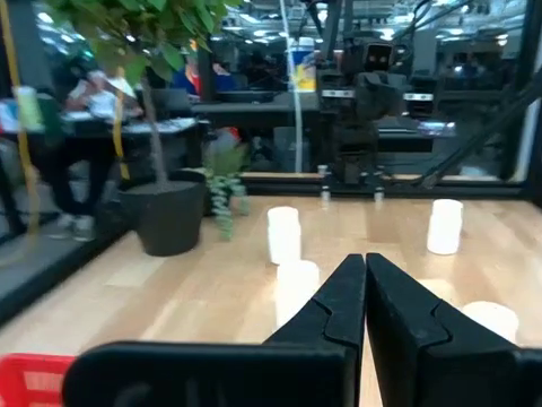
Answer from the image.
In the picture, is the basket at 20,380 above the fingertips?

no

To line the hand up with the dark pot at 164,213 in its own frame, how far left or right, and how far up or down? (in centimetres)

21.2 to the left, 11.2 down

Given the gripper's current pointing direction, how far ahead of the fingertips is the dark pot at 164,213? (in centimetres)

34.2

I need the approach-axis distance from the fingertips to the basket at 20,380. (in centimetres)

9.8

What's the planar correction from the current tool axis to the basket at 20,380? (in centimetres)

21.8 to the left, 14.3 down

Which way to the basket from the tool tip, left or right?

left

